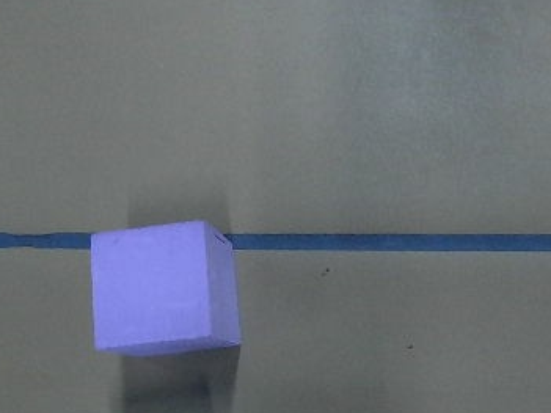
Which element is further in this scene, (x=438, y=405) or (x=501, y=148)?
(x=501, y=148)

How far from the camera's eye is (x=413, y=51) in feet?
1.447

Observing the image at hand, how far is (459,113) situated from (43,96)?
0.259 meters

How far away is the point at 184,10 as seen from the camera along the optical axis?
477mm

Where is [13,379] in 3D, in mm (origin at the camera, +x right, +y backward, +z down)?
(-152, -434, 101)

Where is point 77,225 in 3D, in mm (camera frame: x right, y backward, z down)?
(-118, -452, 12)

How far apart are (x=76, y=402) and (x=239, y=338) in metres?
0.101

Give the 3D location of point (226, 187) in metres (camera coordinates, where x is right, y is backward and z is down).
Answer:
(-0.029, -0.440, -0.011)

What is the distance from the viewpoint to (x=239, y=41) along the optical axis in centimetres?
46.4

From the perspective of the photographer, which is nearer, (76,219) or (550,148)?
(550,148)

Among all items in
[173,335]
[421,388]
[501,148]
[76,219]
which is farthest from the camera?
[76,219]

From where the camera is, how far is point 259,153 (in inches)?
17.41

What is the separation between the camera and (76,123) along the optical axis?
1.542 feet

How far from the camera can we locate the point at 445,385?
386 millimetres

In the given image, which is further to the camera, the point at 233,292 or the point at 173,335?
the point at 233,292

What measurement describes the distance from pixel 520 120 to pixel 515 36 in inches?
2.09

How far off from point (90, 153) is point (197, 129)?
0.222 feet

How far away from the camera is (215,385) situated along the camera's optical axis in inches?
16.16

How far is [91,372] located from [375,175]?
201 millimetres

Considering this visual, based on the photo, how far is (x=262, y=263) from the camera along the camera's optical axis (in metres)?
0.424

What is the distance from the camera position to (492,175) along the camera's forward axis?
0.412 meters

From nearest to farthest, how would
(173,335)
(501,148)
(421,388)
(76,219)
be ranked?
(173,335) → (421,388) → (501,148) → (76,219)

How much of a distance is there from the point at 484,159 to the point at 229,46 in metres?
0.172
